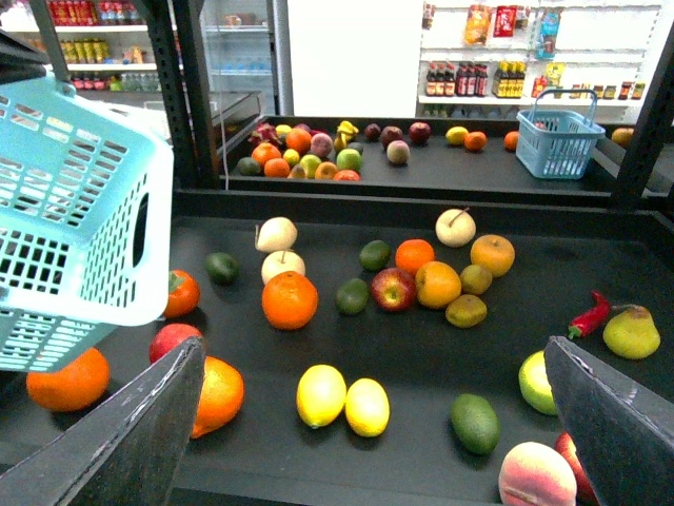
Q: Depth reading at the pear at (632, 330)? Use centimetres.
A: 62.4 centimetres
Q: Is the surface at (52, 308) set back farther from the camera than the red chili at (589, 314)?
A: No
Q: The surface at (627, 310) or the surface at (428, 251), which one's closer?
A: The surface at (627, 310)
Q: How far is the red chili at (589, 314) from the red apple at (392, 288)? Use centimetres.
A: 33.4 centimetres
